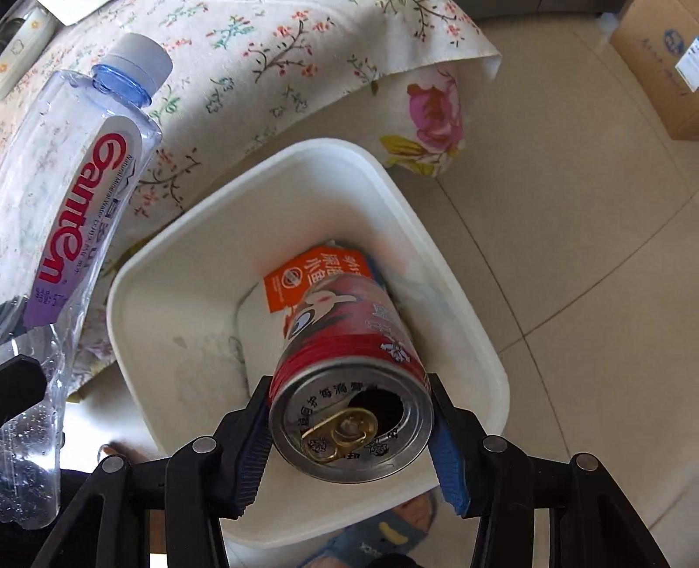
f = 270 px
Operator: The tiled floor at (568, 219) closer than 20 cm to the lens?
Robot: Nope.
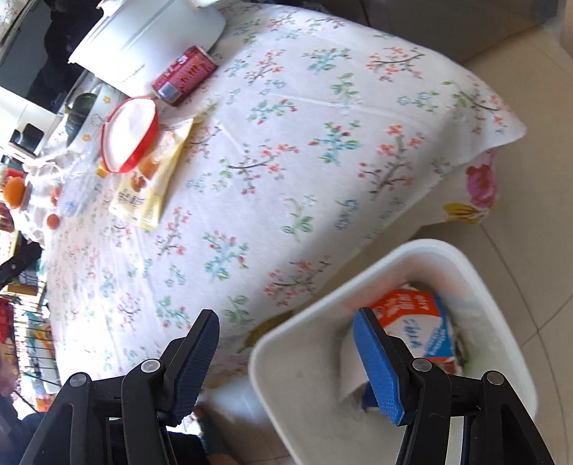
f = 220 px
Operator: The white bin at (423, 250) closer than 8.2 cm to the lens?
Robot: Nope.
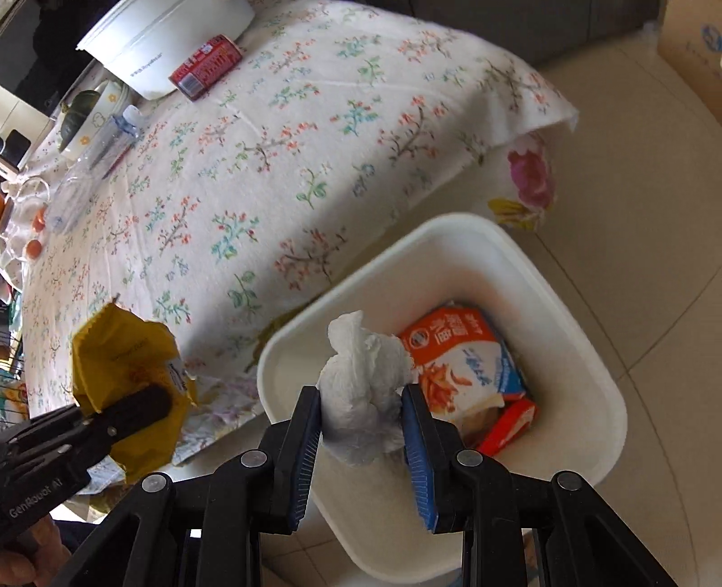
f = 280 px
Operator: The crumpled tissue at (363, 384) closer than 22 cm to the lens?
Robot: Yep.
